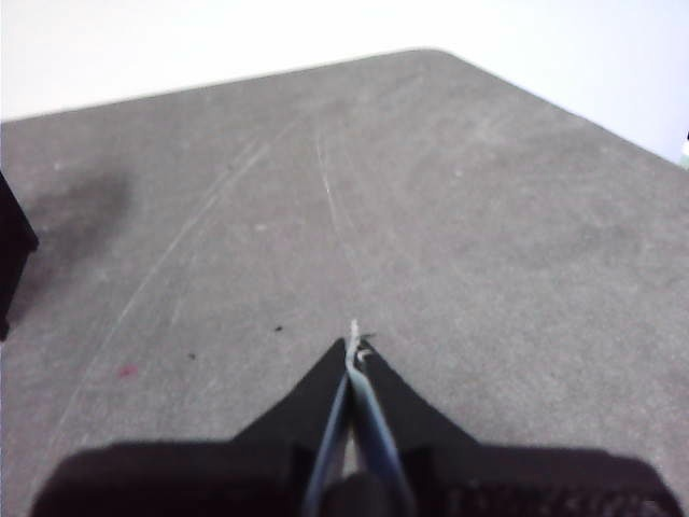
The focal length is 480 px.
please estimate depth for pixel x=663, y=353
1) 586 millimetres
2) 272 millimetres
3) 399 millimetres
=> 2
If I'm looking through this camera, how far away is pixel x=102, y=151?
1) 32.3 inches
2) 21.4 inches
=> 2
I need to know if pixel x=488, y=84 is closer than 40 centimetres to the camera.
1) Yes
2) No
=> 2
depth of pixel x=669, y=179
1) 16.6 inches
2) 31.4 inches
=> 1
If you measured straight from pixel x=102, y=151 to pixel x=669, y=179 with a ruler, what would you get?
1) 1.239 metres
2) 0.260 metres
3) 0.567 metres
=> 3
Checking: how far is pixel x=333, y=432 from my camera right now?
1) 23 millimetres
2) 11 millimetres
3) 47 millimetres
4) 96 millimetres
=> 4
